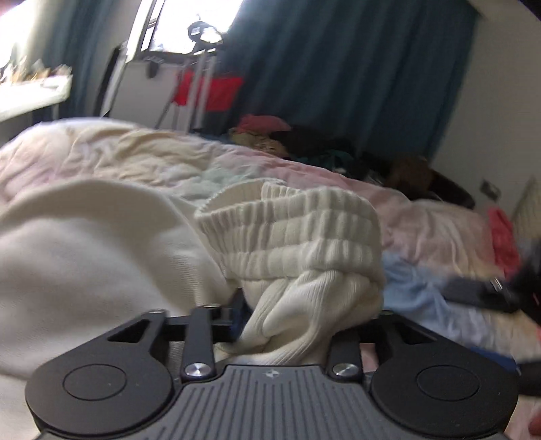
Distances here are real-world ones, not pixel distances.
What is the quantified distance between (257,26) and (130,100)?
1.012 meters

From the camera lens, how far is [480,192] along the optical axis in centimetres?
119.2

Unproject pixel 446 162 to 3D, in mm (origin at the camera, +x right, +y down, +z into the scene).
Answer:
(1295, -534, 1503)

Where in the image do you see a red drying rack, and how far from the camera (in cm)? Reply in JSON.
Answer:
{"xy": [206, 91], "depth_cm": 106.9}

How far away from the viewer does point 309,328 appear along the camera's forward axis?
79 millimetres

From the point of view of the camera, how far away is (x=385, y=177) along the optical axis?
60.27 inches

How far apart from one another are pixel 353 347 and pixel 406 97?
1.956m

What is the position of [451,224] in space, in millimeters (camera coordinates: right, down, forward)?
(499, -26, 573)

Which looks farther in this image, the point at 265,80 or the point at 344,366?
the point at 265,80

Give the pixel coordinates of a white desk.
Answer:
[30, 98]

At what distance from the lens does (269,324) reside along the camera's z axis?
0.089m

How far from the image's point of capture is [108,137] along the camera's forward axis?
420 mm

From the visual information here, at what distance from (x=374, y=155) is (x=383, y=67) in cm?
65.4

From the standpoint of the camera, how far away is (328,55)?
1.311m

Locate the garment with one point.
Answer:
[85,257]

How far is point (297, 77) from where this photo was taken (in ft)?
4.573

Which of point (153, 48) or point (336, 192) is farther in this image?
point (153, 48)

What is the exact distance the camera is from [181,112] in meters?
1.086

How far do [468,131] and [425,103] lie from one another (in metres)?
0.396

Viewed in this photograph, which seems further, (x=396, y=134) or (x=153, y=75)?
(x=396, y=134)

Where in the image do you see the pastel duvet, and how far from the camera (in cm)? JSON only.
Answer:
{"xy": [440, 223], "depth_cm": 55.4}
